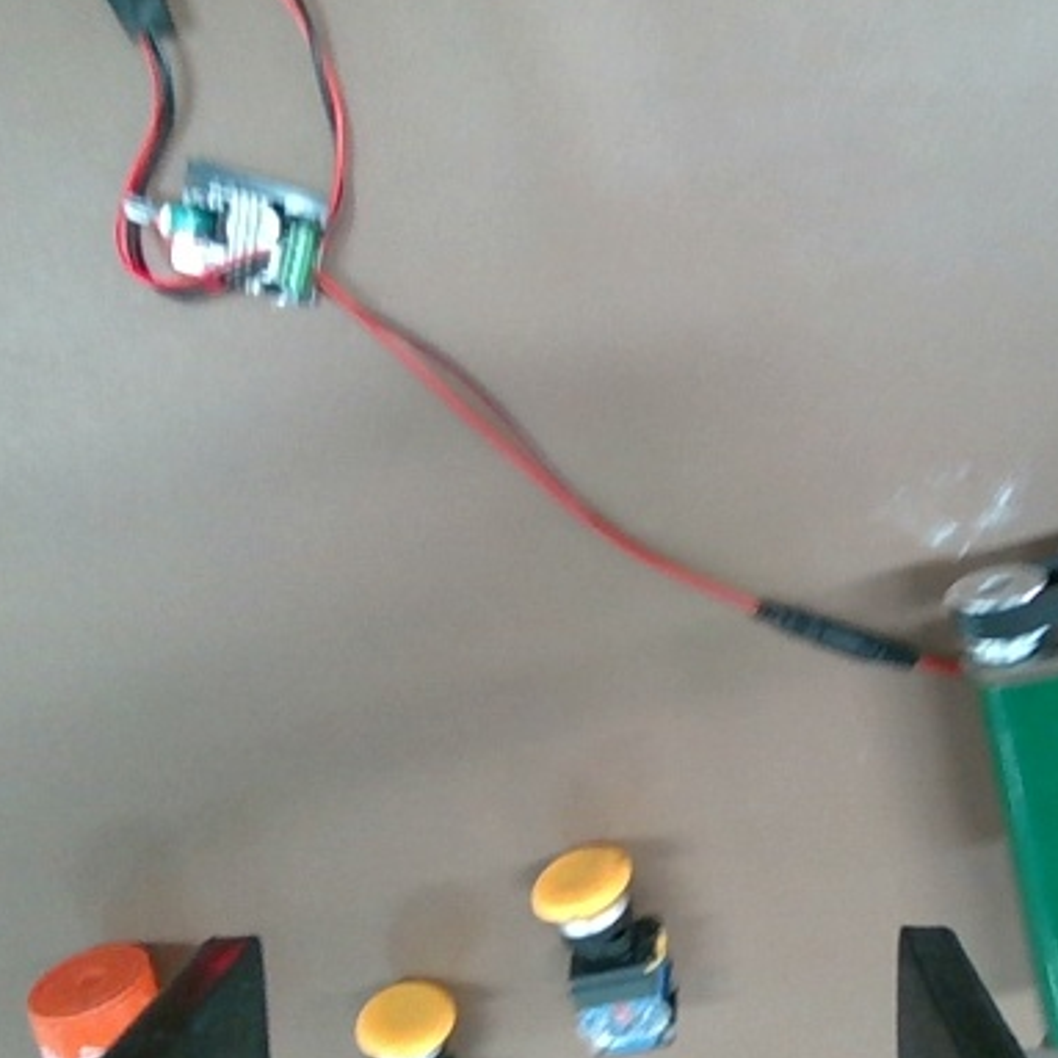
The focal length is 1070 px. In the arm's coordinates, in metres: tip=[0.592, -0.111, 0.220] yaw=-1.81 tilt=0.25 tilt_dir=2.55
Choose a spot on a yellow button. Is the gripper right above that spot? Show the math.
Yellow button: pixel (581, 882)
Where the gripper would land: (680, 522)
Error right in the image ≈ -0.038 m
Error up in the image ≈ -0.135 m
Image right, in the arm's axes = (cos(yaw), sin(yaw)) = (cos(-1.81), sin(-1.81)) = (-0.237, -0.972)
Image up, in the arm's axes = (-sin(yaw), cos(yaw)) = (0.972, -0.237)
Move = error right · image right + error up · image up = -0.038 · (-0.237, -0.972) + (-0.135) · (0.972, -0.237) = (-0.122, 0.069) m
New position = tip + move = (0.592, -0.111) + (-0.122, 0.069) = (0.470, -0.042) m
Distance to move = √((-0.122)² + 0.069²) = 0.140 m
Lined up (within 0.02 m)? 0.140 ≥ 0.02, so no
